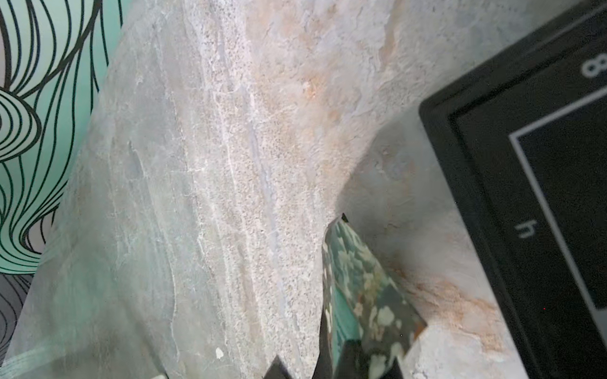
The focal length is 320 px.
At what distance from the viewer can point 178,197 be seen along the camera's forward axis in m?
0.239

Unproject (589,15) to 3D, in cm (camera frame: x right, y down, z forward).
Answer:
(5.9, -3.4, 5.5)

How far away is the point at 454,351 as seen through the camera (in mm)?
119

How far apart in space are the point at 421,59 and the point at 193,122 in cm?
15.5

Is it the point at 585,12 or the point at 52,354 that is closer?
the point at 585,12

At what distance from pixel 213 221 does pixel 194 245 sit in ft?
0.094

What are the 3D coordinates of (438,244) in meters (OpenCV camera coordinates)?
(0.053, 0.020, 0.118)

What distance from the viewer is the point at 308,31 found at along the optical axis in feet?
0.490

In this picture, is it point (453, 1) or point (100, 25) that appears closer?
point (453, 1)

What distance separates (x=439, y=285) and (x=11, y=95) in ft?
1.286

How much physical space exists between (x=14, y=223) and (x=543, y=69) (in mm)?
551

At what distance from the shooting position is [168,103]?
237 millimetres

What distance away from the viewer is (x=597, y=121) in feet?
0.185

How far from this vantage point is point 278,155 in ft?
0.561

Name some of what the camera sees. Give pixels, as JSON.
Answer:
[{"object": "teal-labelled tea bag", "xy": [365, 286]}]

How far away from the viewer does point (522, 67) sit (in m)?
0.064

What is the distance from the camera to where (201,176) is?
22.0 centimetres
